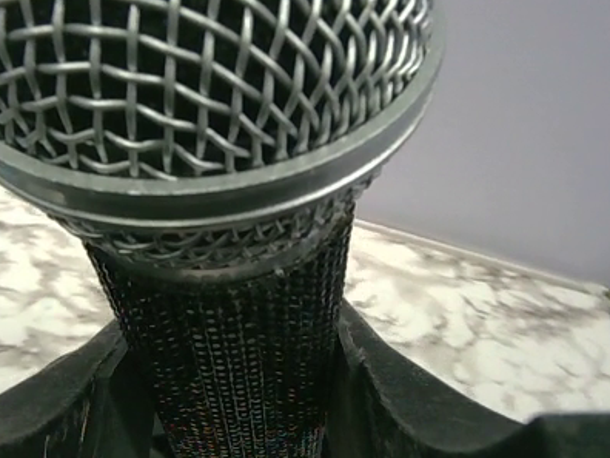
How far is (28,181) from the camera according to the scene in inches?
2.43

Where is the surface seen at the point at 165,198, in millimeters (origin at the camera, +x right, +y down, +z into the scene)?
(-14, -3, 62)

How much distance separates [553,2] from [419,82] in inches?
18.19

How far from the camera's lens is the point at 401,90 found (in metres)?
0.07

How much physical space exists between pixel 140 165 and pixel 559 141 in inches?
22.76

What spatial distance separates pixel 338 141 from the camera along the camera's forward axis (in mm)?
67

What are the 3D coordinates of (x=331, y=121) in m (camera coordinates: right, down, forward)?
(0.003, -0.012, 0.065)

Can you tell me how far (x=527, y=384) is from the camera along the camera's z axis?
622 millimetres

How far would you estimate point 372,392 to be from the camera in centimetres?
8.7

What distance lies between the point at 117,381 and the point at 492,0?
458 mm

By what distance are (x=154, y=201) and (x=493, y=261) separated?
68.6cm

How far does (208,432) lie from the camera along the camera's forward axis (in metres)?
0.12

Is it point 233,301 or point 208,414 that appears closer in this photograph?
point 233,301

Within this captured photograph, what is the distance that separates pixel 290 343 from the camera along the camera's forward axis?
100mm

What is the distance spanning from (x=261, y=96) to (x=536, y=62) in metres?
0.51

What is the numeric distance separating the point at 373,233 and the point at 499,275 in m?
0.15

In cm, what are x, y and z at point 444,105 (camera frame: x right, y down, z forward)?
(12.6, -11.2, 55.6)

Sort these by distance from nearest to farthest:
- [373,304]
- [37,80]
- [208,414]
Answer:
[37,80] → [208,414] → [373,304]

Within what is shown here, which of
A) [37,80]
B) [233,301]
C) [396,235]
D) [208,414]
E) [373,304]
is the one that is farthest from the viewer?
[396,235]

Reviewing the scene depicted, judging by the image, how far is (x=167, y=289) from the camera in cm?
8.3

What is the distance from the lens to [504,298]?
2.227 ft

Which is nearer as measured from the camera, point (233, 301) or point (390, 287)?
point (233, 301)

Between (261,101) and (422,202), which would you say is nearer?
(261,101)
